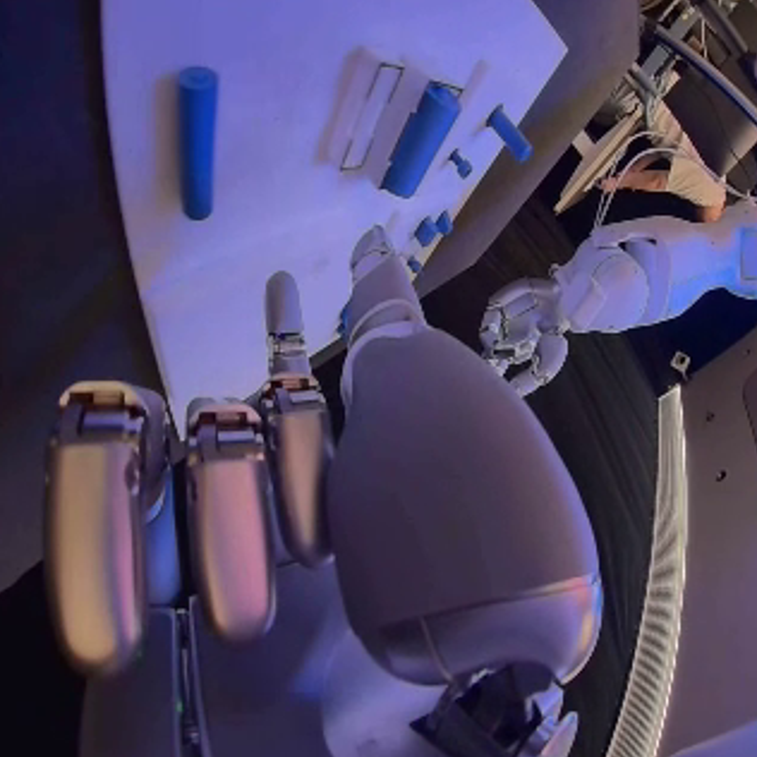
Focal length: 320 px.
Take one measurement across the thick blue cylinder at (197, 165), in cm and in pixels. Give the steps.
Physical span ~ 5.0 cm
Endpoints: (197, 68), (197, 219)
Apparent span = 219 - 68 = 151 px
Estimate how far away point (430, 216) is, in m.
0.331
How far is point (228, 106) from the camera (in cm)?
10.9
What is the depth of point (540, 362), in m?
0.366
